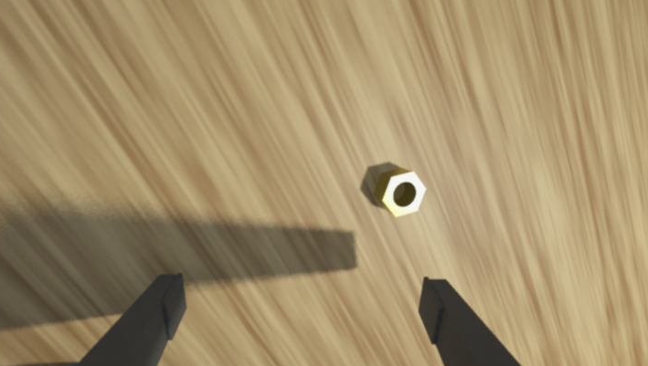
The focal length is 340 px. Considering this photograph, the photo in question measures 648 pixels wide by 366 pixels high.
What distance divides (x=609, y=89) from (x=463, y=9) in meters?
0.089

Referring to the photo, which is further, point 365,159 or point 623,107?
point 623,107

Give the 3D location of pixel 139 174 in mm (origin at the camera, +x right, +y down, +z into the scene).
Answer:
(-61, -3, 110)

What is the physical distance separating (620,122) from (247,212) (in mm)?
182

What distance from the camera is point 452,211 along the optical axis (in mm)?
155

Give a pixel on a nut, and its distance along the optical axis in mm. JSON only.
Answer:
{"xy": [408, 195], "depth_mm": 141}

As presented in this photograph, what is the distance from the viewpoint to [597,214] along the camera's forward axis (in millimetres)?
185

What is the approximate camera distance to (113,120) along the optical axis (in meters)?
0.103

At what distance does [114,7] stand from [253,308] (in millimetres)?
113

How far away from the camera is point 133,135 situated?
10.6 cm

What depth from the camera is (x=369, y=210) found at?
14.1cm

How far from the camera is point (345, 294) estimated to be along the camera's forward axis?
0.483 ft

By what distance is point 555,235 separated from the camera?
179mm

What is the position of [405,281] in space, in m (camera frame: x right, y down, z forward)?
(0.035, 0.043, 0.156)

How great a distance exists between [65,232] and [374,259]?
0.113 metres

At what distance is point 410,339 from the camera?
16.5 cm

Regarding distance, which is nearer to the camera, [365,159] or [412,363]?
[365,159]
